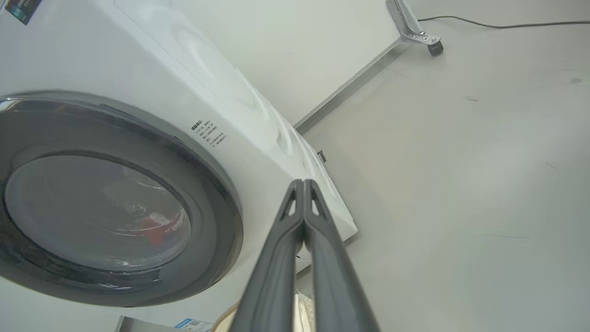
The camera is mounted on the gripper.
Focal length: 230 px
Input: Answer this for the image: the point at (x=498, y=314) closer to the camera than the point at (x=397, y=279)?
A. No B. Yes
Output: B
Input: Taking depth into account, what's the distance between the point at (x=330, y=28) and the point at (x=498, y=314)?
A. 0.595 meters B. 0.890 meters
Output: B
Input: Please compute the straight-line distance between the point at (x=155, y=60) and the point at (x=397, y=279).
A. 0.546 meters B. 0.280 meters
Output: A
